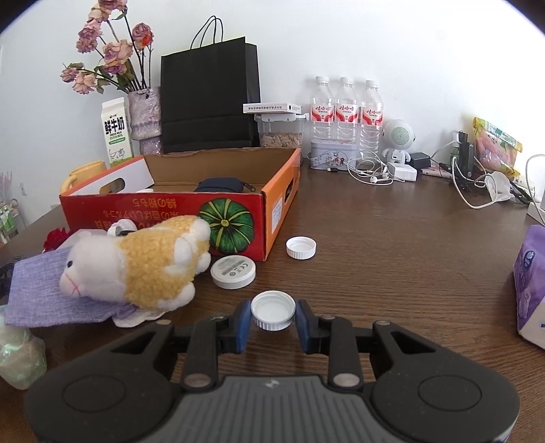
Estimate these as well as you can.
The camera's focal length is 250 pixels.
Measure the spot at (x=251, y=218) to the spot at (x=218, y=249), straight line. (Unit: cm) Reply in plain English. Straight-line distance, the spot at (x=251, y=218) to the spot at (x=218, y=249): 5.5 cm.
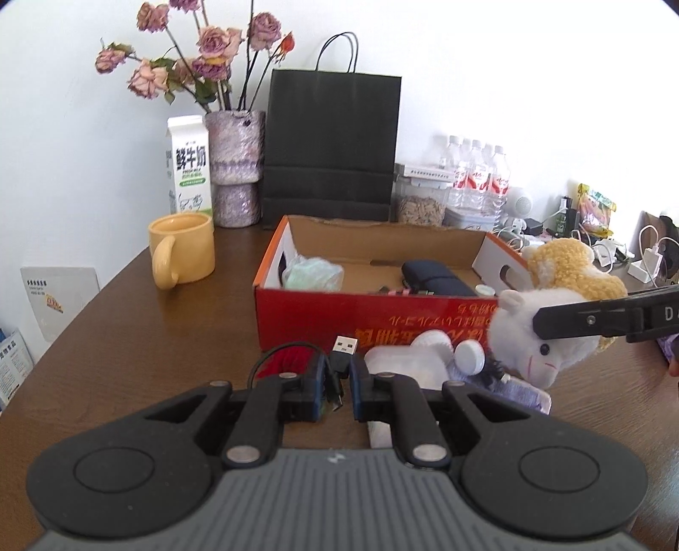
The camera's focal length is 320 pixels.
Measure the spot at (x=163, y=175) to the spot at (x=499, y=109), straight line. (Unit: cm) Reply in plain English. Straight-line distance, the spot at (x=163, y=175) to the spot at (x=499, y=109): 84.7 cm.
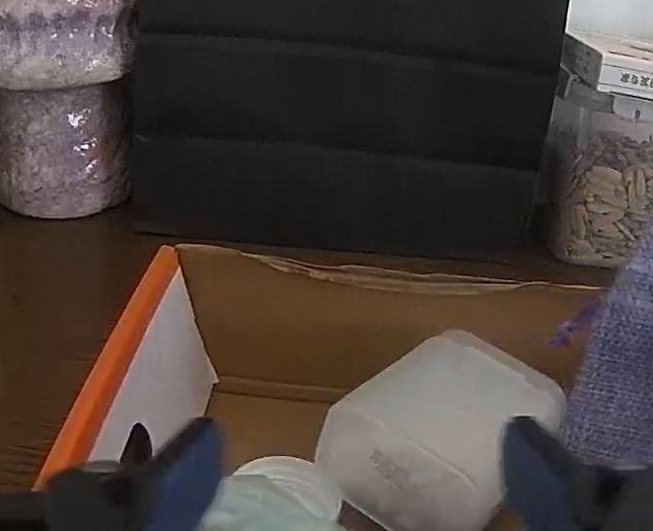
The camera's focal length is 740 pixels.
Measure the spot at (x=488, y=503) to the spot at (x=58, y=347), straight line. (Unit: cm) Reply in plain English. Straight-line distance, the spot at (x=488, y=503) to the spot at (x=58, y=347): 22.3 cm.
